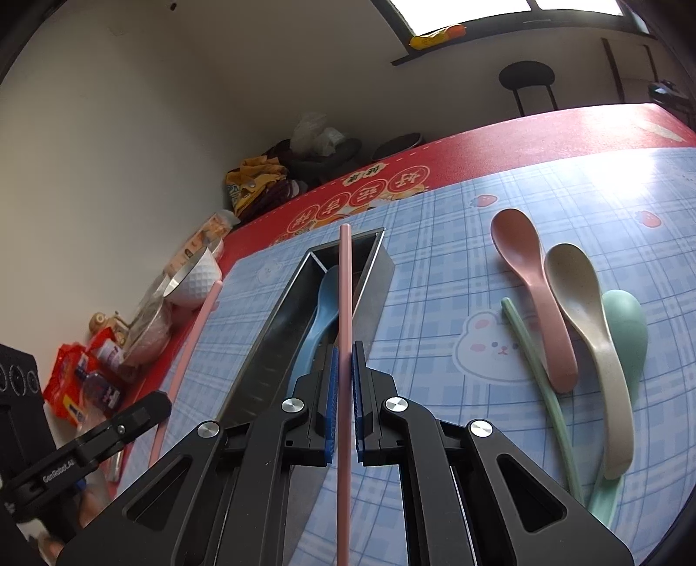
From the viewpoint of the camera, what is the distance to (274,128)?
3.873 ft

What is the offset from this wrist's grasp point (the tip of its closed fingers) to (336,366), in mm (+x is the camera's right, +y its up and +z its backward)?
(-4, 6, 27)

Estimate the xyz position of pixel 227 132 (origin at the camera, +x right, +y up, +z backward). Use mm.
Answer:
(-550, 743, -1031)

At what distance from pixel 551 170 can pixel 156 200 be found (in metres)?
1.078

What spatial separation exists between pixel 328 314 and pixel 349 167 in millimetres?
994

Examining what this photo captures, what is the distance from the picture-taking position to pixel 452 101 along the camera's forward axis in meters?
0.852

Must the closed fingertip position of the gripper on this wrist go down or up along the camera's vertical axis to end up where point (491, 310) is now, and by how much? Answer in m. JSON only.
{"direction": "up", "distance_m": 0.022}

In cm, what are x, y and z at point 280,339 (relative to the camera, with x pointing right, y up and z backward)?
(-5.7, -4.6, -23.7)

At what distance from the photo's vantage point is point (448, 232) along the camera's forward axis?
24.4 cm

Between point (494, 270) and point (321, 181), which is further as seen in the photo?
point (321, 181)

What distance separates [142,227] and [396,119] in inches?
43.42

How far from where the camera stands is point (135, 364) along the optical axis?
44.1 centimetres

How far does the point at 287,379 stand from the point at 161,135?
1106 mm

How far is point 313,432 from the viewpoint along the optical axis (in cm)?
7.0

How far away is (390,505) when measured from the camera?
0.367 ft

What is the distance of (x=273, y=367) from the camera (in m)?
0.225

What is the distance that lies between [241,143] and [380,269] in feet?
4.044

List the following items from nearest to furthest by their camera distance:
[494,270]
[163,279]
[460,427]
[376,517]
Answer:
[460,427]
[376,517]
[494,270]
[163,279]

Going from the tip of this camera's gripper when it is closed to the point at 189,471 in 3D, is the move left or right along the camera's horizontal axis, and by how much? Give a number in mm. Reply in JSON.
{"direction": "left", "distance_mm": 39}

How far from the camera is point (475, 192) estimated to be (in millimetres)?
263

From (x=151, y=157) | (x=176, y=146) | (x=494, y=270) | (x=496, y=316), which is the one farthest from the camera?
(x=176, y=146)

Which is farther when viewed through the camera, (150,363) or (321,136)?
(321,136)

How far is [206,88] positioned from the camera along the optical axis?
92.1 cm

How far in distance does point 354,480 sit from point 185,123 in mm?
1292

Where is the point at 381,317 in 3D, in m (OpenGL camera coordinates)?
(0.032, -0.023, -0.220)

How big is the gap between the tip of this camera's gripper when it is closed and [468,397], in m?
0.076

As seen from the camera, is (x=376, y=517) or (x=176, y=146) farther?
(x=176, y=146)
